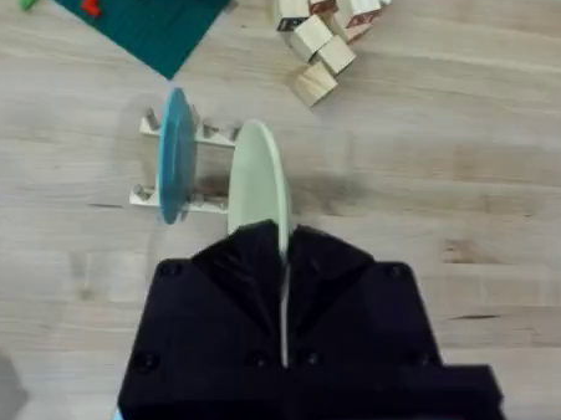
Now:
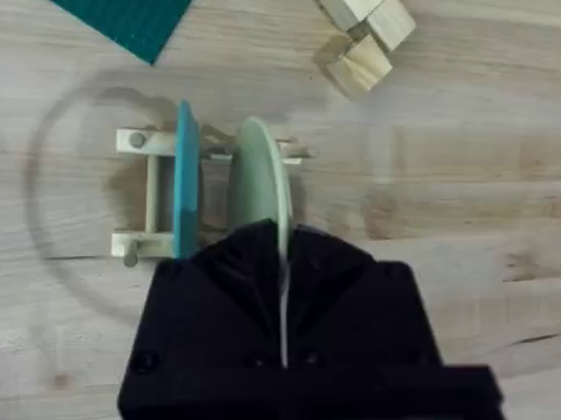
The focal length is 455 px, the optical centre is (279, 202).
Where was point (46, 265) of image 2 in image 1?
[87, 208]
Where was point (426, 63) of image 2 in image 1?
[371, 87]
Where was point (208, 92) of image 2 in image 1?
[207, 99]
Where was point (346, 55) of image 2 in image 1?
[303, 74]
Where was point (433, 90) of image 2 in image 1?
[377, 106]
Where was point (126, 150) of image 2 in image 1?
[146, 132]
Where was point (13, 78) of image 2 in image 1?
[80, 85]
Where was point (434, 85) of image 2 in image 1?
[378, 103]
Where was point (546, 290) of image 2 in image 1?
[485, 274]
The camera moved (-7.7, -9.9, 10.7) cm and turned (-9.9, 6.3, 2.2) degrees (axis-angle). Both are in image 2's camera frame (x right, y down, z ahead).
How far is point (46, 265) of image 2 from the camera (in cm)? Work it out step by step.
Same point in image 1: (87, 208)
Lens distortion: small
Corrected for the turn = (87, 208) rotated by (9.9, -6.3, -2.2) degrees = (21, 136)
Disparity in y = 136 - 265 = -129 px
Pixels from centre = 136 - 202 = -66 px
Depth = (focal length · move down - pixels from centre · move ahead) / disparity = (455 · (-9.9) - (-66) · 10.7) / (-129) = (-4504.5 - (-706.2)) / (-129) = -3798.3 / (-129) = 29.4 cm
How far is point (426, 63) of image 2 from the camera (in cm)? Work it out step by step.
Same point in image 1: (371, 87)
Lens distortion: small
Corrected for the turn = (371, 87) rotated by (9.9, -6.3, -2.2) degrees = (318, -2)
Disparity in x = 318 - 426 = -108 px
Pixels from centre = 318 - 279 = 39 px
Depth = (focal length · move right - pixels from centre · move ahead) / disparity = (455 · (-7.7) - 39 · 10.7) / (-108) = (-3503.5 - 417.3) / (-108) = -3920.8 / (-108) = 36.3 cm
